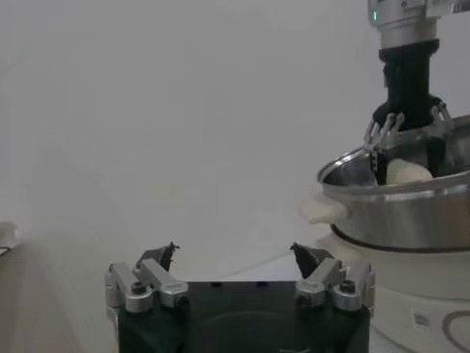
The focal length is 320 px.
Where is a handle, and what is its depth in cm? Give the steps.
Position in the image: (321, 210)
Opposite edges: (299, 208), (346, 208)
Size in the image = 346 − 299 = 47 px
Physical size ≈ 6.1 cm
Distance = focal length × physical size ÷ size in the image = 320 × 6.1 ÷ 47 = 41.5 cm
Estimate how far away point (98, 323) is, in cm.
72.9
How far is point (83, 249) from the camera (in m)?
0.700
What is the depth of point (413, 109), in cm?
41.1
